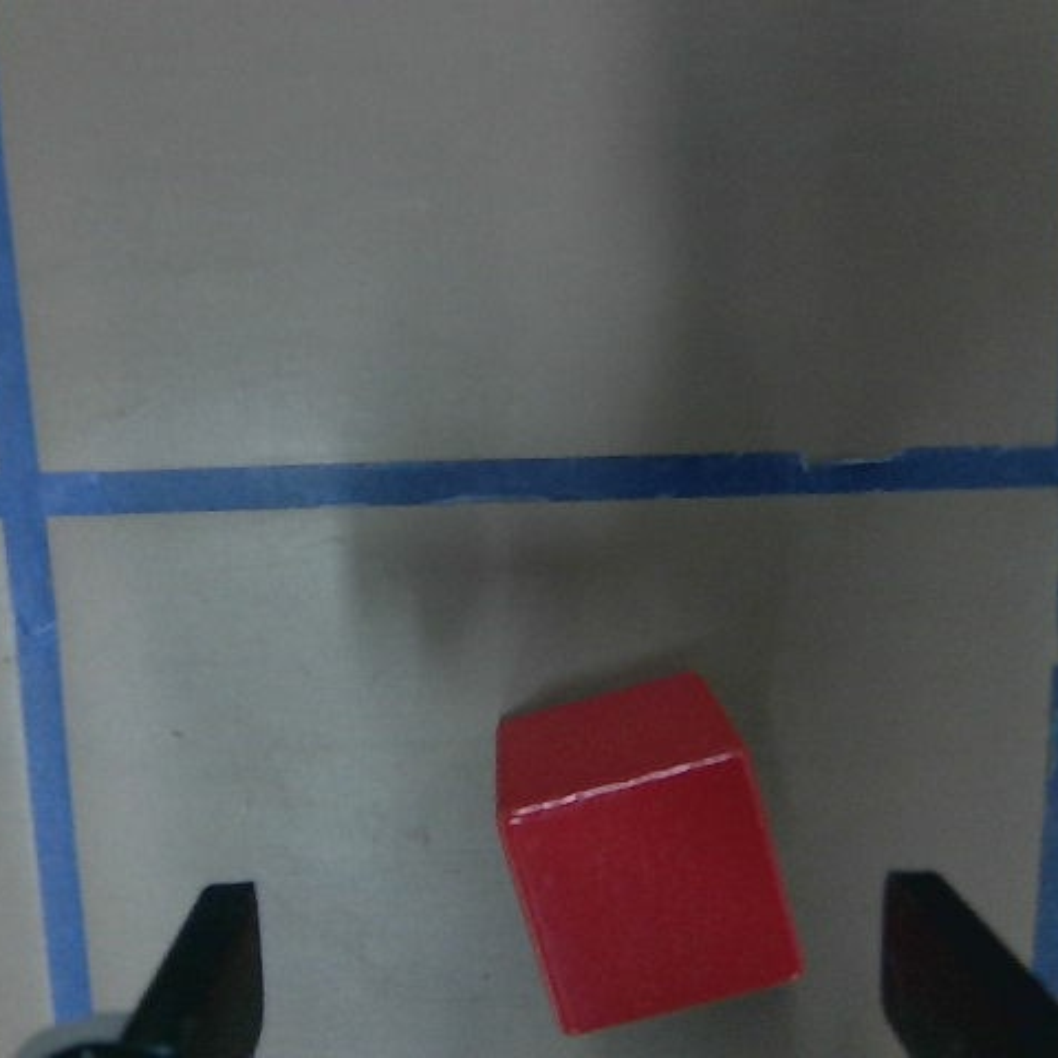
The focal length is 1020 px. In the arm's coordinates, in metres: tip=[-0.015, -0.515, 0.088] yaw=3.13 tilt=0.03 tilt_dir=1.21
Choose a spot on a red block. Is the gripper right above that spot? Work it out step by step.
Red block: at (646, 882)
Where the gripper would land: (553, 817)
Offset right in the picture ≈ 0.017 m
Offset up in the picture ≈ -0.013 m
Picture right, in the arm's axes = (cos(yaw), sin(yaw)) = (cos(3.13), sin(3.13)) = (-1.000, 0.012)
Picture up, in the arm's axes = (-sin(yaw), cos(yaw)) = (-0.012, -1.000)
Move = offset right × picture right + offset up × picture up = 0.017 × (-1.000, 0.012) + (-0.013) × (-0.012, -1.000) = (-0.017, 0.013) m
Target = tip + move = (-0.015, -0.515) + (-0.017, 0.013) = (-0.032, -0.502) m
Length of the move = √((-0.017)² + 0.013²) = 0.021 m
Lined up (within 0.02 m)? 0.021 ≥ 0.02, so no
